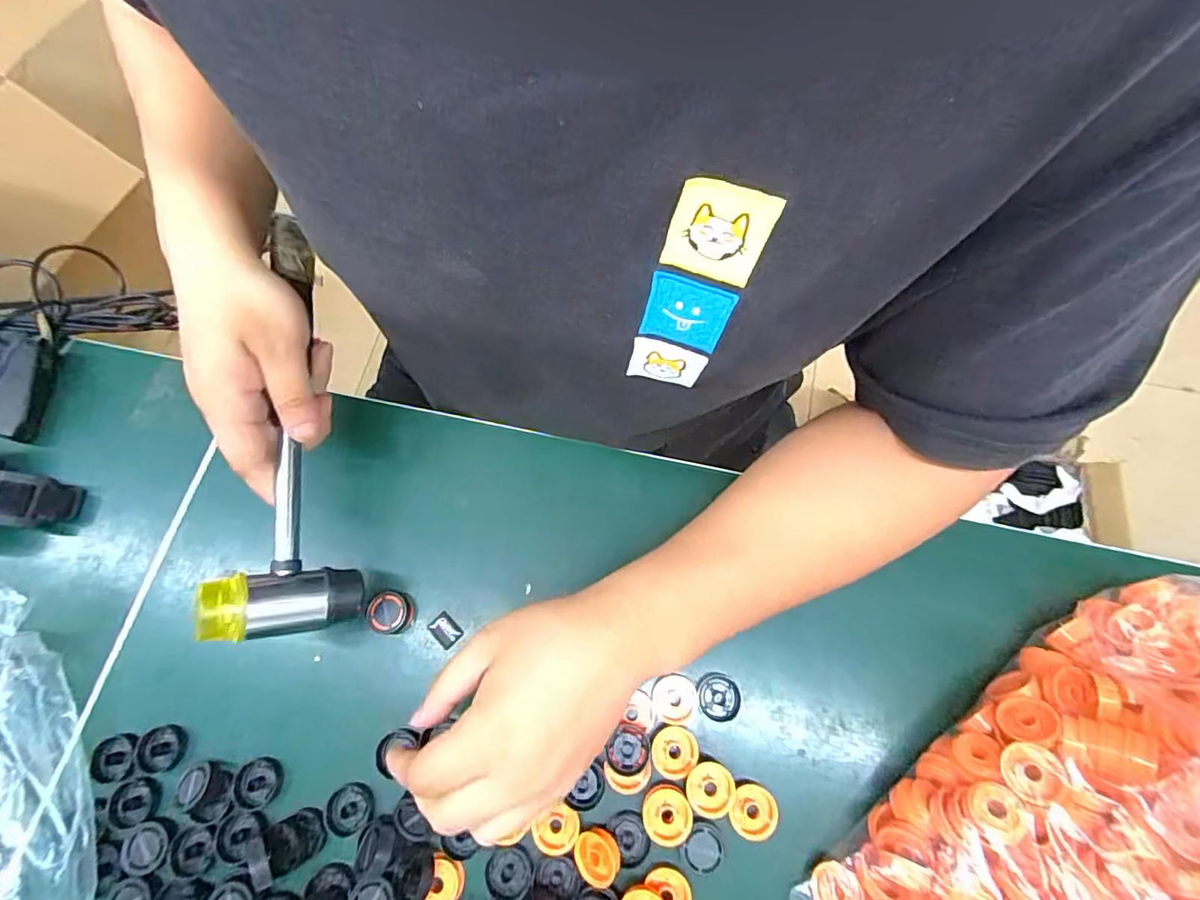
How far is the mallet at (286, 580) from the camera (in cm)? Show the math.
Opposite edges: (291, 217), (208, 640)
True size ≈ 25.1 cm
Apparent size = √((291 - 208)² + (640 - 217)²) = 431 px
Focal length ≈ 540 px
Depth = focal length · true size / apparent size = 540 · 25.1 / 431 = 31.4 cm
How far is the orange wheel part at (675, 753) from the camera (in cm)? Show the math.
Opposite edges: (675, 725), (675, 780)
True size ≈ 3.1 cm
Apparent size = 780 - 725 = 55 px
Depth = focal length · true size / apparent size = 540 · 3.1 / 55 = 30.4 cm
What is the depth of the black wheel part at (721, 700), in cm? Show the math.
Opposite edges: (719, 672), (719, 722)
True size ≈ 2.9 cm
Apparent size = 722 - 672 = 50 px
Depth = focal length · true size / apparent size = 540 · 2.9 / 50 = 31.3 cm
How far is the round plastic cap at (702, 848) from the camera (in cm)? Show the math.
Opposite edges: (702, 821), (702, 874)
True size ≈ 2.8 cm
Apparent size = 874 - 821 = 53 px
Depth = focal length · true size / apparent size = 540 · 2.8 / 53 = 28.5 cm
